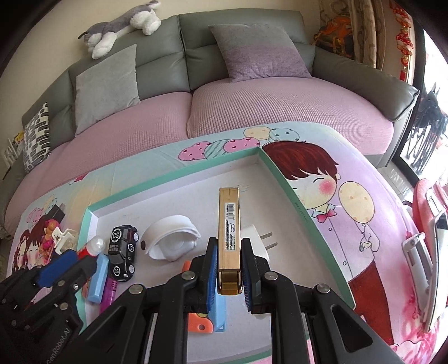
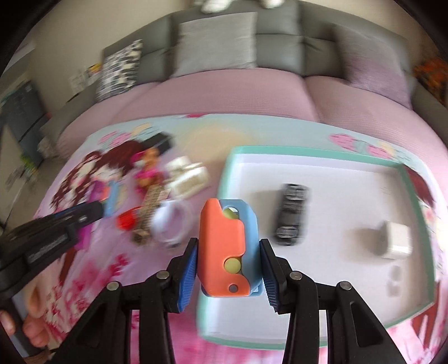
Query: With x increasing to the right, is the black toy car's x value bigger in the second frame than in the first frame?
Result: Yes
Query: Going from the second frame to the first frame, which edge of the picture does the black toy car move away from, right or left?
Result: Right
